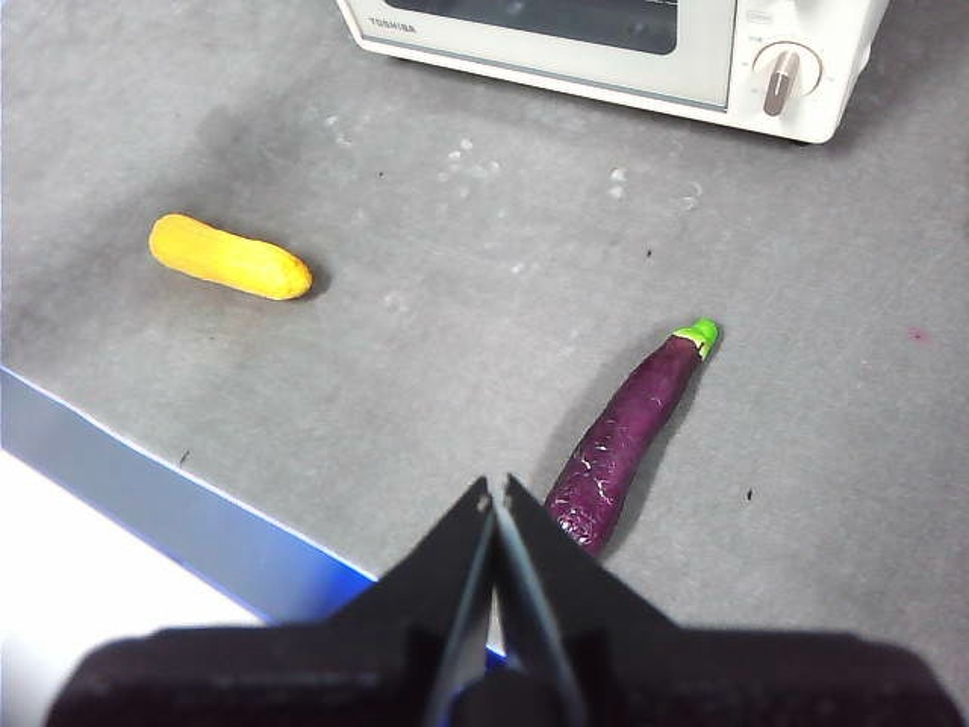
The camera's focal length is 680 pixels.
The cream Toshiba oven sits 0.38 m from the camera.
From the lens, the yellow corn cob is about 0.48 m away.
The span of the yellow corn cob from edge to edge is 0.04 m.
